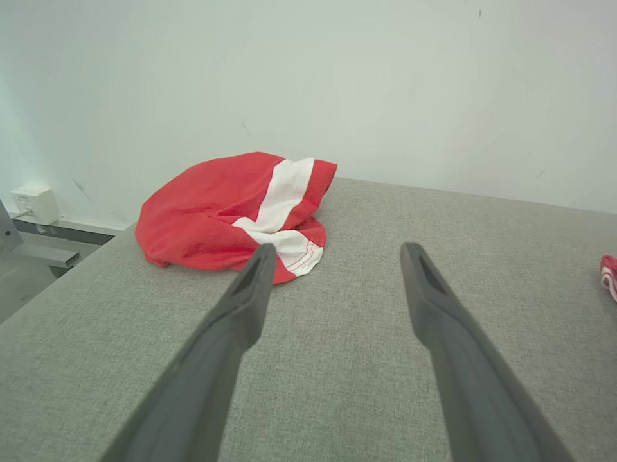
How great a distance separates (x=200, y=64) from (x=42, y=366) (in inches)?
22.27

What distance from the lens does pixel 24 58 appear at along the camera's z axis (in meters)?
0.683

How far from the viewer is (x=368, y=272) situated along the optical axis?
273 millimetres

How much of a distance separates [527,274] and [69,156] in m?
0.945

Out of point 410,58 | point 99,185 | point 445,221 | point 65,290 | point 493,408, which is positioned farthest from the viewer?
point 99,185

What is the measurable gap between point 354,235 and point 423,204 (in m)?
0.128

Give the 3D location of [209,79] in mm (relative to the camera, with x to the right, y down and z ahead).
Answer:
(-187, -289, 616)

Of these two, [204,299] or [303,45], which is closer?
[204,299]

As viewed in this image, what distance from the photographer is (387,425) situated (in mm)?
172

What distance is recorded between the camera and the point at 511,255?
0.292 m

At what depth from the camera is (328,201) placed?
1.290 feet

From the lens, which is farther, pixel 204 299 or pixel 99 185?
pixel 99 185

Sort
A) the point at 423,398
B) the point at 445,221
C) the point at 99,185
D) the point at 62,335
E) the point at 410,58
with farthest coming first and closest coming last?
the point at 99,185
the point at 410,58
the point at 445,221
the point at 62,335
the point at 423,398

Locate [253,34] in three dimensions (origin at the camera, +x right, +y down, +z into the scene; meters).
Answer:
(-0.096, -0.347, 0.564)

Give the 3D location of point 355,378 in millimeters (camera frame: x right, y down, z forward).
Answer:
(30, 95, 195)

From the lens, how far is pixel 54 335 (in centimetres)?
23.7

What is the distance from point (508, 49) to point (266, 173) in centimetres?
46.6

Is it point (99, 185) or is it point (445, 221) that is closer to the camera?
point (445, 221)

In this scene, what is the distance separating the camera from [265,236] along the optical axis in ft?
0.875

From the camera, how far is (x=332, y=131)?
607mm

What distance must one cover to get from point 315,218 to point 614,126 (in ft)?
1.863

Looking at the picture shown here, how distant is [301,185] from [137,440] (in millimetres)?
278

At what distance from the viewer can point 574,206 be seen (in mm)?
559
